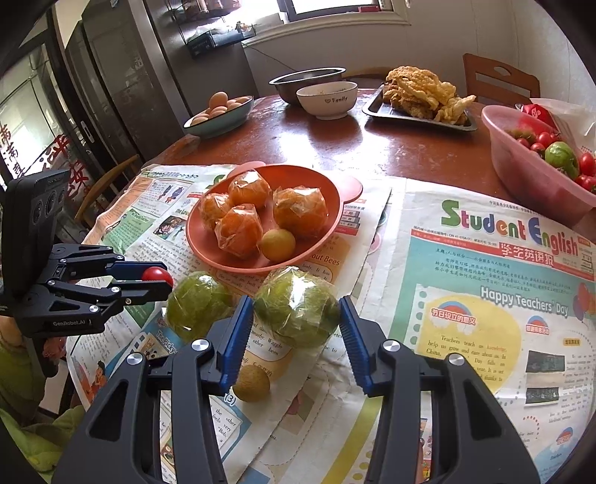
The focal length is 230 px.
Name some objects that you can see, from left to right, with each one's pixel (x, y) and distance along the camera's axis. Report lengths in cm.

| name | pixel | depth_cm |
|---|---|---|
| newspaper | [148, 222] | 29.2 |
| orange plastic bowl | [202, 241] | 20.6 |
| orange wrapped in plastic | [214, 206] | 19.9 |
| brown egg | [220, 98] | 46.2 |
| orange wrapped in plastic | [238, 233] | 17.4 |
| orange wrapped in plastic | [249, 187] | 20.7 |
| small brown round fruit | [252, 384] | 11.2 |
| orange wrapped in plastic | [302, 211] | 16.5 |
| white bowl | [332, 100] | 32.0 |
| metal tray | [376, 108] | 36.4 |
| fried food | [450, 113] | 25.9 |

